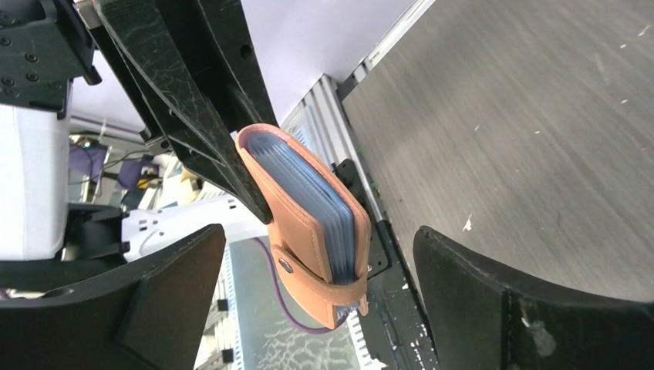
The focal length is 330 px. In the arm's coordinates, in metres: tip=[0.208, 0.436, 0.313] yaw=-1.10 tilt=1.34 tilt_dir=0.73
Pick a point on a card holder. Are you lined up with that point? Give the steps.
Card holder: at (318, 227)
Where the gripper would land if it went straight down: (316, 229)
Error right in the picture: about 0.013 m
Error up in the picture: about -0.002 m
Picture right, in the arm's axes = (cos(yaw), sin(yaw)) = (cos(-1.10), sin(-1.10)) = (0.454, -0.891)
Picture up, in the arm's axes = (-sin(yaw), cos(yaw)) = (0.891, 0.454)
Move = error right * picture right + error up * picture up = 0.013 * (0.454, -0.891) + (-0.002) * (0.891, 0.454) = (0.004, -0.012) m
Goal = tip + move = (0.208, 0.436) + (0.004, -0.012) = (0.212, 0.424) m
Length of the move = sqrt(0.004^2 + (-0.012)^2) = 0.013 m
Lined up (within 0.02 m)? 0.013 < 0.02, so yes
